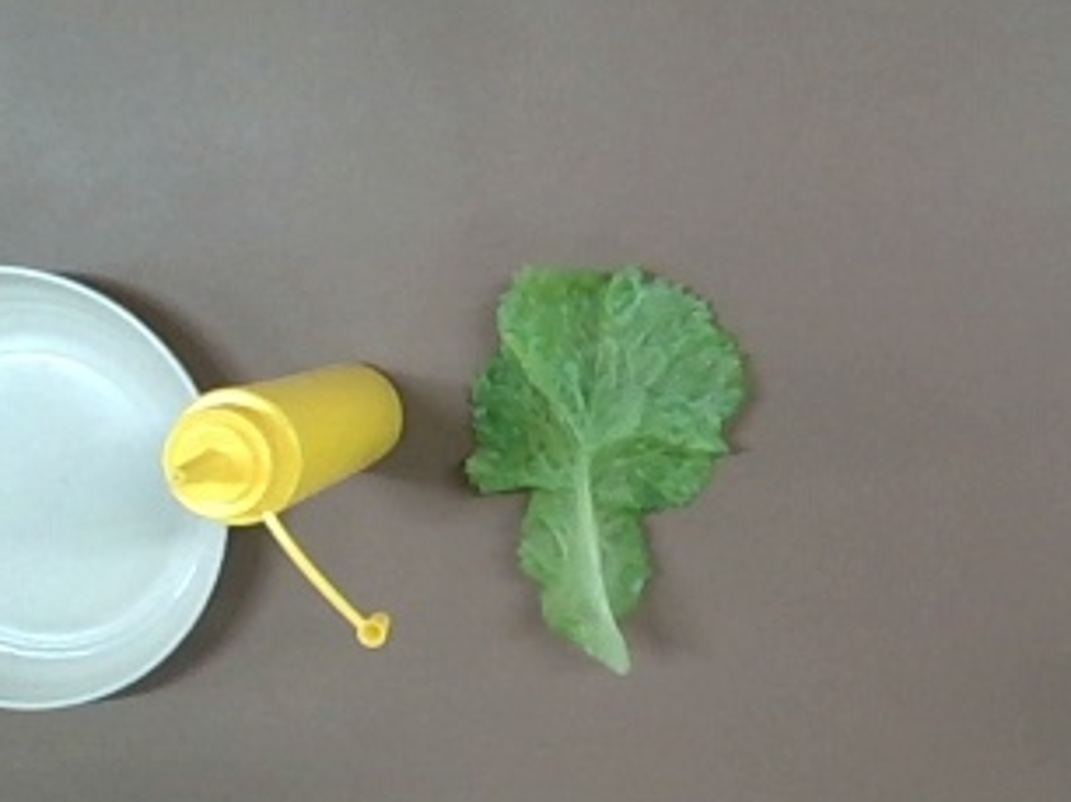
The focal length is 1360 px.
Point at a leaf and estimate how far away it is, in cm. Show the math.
Pixel: (614, 386)
Edges: (526, 569), (657, 279)
Span in pixels = √((657 − 526)² + (569 − 279)²) = 318 px
Actual span ≈ 13.8 cm
Depth = focal length × actual span / span in pixels = 1360 × 13.8 / 318 = 59.0 cm
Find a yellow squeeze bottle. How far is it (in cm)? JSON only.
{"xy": [271, 446], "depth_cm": 45.7}
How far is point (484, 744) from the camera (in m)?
0.62
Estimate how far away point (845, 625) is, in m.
0.61
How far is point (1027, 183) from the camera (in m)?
0.57
